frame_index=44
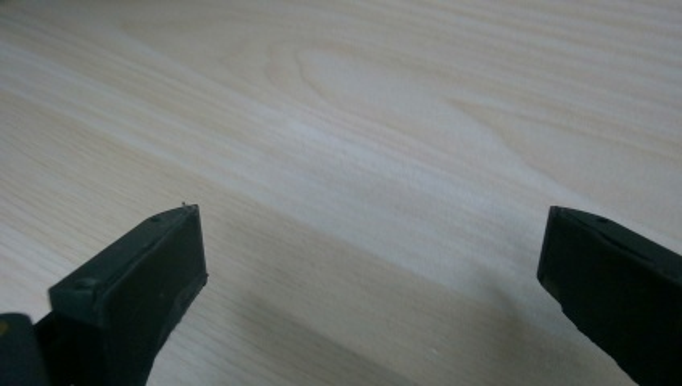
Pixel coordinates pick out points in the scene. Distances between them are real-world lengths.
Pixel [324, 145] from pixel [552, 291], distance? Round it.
Around 9 cm
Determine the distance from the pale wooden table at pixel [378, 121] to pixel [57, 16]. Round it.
Around 17 cm
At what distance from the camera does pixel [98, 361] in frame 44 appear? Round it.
Around 5 cm
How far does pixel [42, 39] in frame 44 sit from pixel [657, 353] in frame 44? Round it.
Around 24 cm
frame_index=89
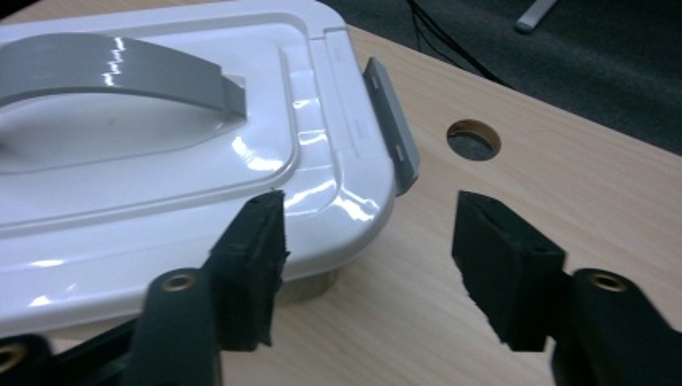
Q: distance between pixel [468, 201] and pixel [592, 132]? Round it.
Around 32 cm
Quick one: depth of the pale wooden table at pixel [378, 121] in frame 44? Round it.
Around 13 cm
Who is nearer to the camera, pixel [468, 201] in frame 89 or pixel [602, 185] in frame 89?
Pixel [468, 201] in frame 89
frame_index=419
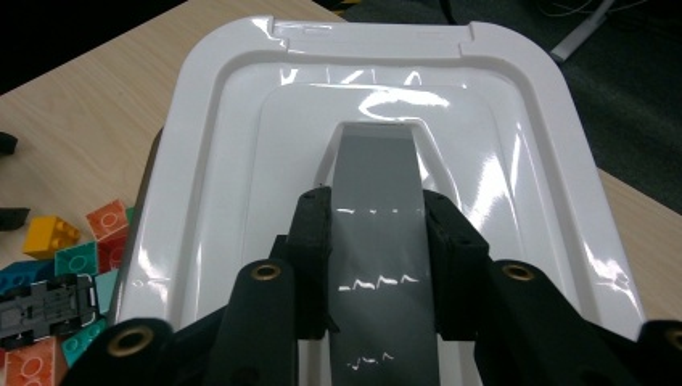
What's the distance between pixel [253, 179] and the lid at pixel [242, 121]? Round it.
Around 3 cm
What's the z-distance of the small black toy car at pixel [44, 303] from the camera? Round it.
Around 26 cm
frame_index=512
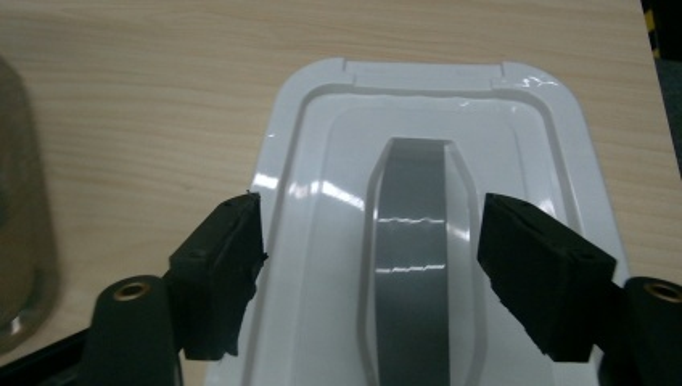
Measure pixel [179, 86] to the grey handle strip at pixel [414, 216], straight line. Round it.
Around 19 cm
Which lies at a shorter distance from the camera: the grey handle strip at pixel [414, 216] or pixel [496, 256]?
Pixel [496, 256]
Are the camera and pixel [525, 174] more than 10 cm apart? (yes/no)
Yes
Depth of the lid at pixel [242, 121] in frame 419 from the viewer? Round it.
Around 16 cm
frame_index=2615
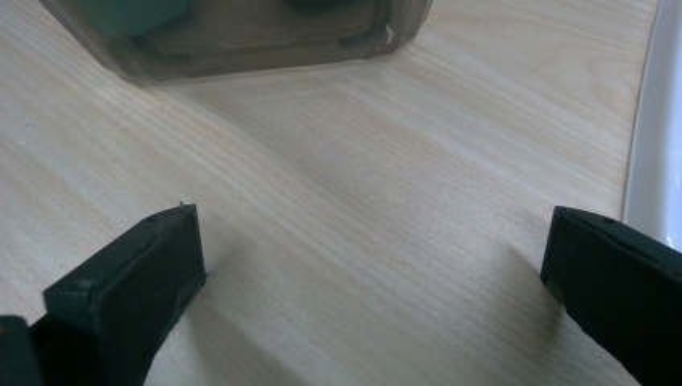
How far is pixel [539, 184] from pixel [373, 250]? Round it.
Around 6 cm
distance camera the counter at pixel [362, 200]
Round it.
Around 11 cm
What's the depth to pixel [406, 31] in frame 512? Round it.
Around 24 cm
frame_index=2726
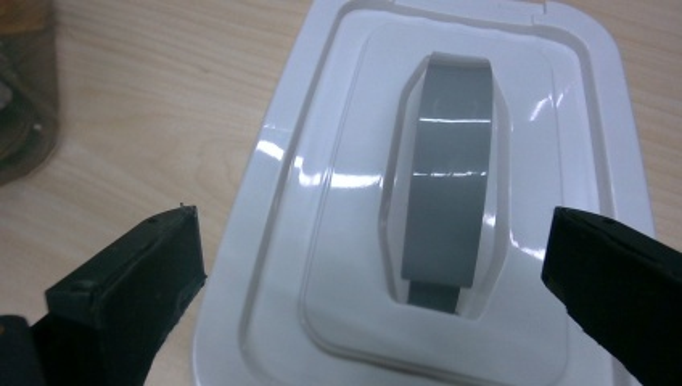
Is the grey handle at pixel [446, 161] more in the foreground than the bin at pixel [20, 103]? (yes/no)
Yes
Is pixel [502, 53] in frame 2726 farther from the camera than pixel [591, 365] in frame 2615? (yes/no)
Yes
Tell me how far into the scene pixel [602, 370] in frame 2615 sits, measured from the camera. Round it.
Around 9 cm
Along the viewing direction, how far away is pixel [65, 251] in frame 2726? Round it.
Around 15 cm
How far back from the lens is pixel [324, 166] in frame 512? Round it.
Around 19 cm
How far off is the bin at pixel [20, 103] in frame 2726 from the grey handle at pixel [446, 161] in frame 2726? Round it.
Around 20 cm
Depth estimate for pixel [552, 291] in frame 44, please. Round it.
Around 8 cm
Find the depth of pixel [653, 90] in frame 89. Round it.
Around 125 cm
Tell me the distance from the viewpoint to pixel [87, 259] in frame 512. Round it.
Around 18 cm
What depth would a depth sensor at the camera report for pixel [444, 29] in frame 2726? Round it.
Around 20 cm
